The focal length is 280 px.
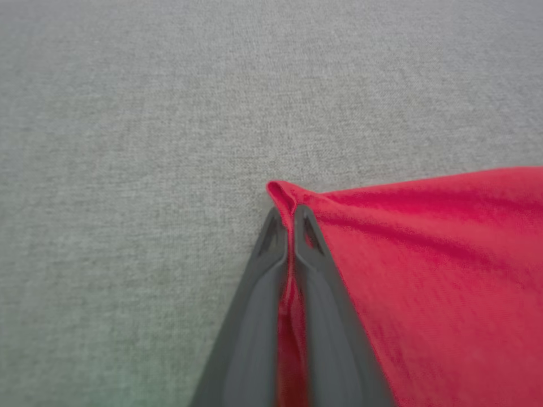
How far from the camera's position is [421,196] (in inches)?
3.95

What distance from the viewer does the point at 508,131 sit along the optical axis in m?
0.116

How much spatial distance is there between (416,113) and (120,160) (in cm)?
13.1

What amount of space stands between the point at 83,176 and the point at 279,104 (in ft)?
0.285

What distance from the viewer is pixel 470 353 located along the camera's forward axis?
0.249 feet

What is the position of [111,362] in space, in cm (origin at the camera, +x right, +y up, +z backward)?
(-4.7, -4.6, -8.5)

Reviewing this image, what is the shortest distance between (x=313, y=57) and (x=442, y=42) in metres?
0.081

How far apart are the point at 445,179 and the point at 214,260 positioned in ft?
0.303

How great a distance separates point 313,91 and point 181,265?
9.8cm

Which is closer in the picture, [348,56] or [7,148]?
[7,148]

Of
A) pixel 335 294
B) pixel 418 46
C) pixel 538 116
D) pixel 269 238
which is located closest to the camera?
pixel 335 294

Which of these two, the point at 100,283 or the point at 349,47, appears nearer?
the point at 100,283

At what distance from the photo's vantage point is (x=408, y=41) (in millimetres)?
151

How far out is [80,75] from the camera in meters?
0.144

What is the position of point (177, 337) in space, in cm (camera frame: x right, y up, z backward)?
(-2.8, -4.0, -8.7)

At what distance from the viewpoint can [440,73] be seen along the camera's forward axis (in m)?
0.137

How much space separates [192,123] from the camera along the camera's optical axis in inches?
4.90

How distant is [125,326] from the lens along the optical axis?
0.089 m

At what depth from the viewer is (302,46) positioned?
15.1cm

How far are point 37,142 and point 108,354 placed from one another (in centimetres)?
9.5

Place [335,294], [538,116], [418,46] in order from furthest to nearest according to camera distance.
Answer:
1. [418,46]
2. [538,116]
3. [335,294]

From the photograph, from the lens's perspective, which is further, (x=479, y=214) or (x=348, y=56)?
(x=348, y=56)

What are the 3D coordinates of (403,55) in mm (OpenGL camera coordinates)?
(73, 83, -145)
